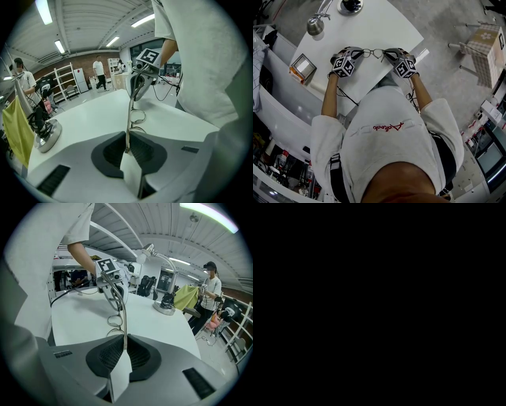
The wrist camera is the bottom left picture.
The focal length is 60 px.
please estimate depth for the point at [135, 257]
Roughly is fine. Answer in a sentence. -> From the look of it, the point at [135, 257] is 115 centimeters from the camera.
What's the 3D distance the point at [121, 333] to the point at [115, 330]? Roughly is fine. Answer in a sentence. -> The Euclidean distance from the point at [121, 333] to the point at [115, 330] measures 2 centimeters.
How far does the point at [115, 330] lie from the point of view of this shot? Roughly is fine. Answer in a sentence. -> Looking through the camera, the point at [115, 330] is about 17 centimeters away.
